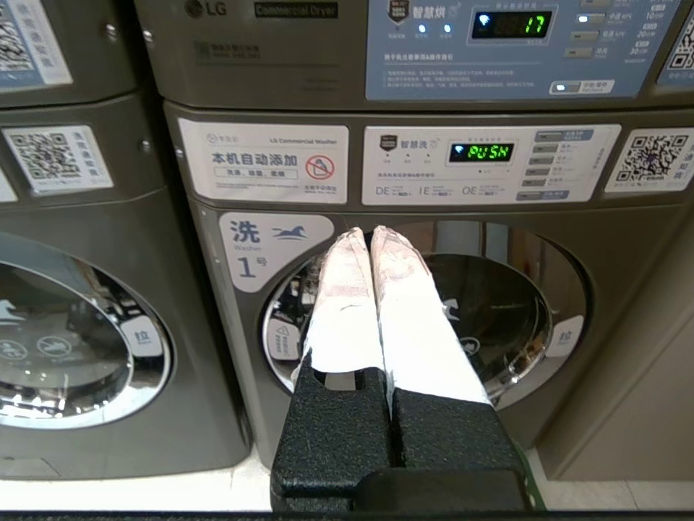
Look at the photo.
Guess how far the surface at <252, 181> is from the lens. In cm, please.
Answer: 55.5 centimetres
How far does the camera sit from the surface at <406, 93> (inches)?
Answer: 18.7 inches
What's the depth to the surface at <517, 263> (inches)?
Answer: 26.3 inches
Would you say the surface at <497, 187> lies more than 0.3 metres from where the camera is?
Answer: Yes
